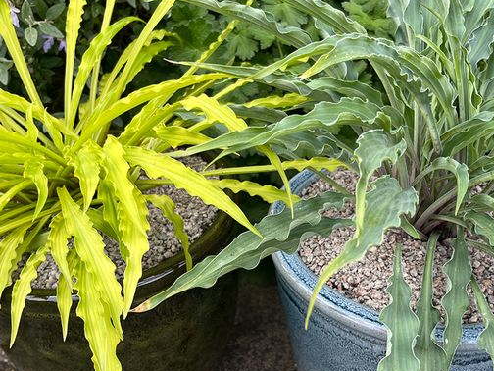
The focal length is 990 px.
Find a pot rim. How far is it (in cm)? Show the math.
Position in the image: (166, 265)
Opposite edges: (7, 294), (228, 236)
Size in pixels = sqrt((228 - 7)^2 + (294 - 236)^2) = 228 px
True size: about 25.2 cm
Depth = focal length * true size / size in pixels = 990 * 25.2 / 228 = 109.4 cm
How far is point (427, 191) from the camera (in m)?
1.039
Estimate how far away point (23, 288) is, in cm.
99.3
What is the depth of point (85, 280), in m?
0.987
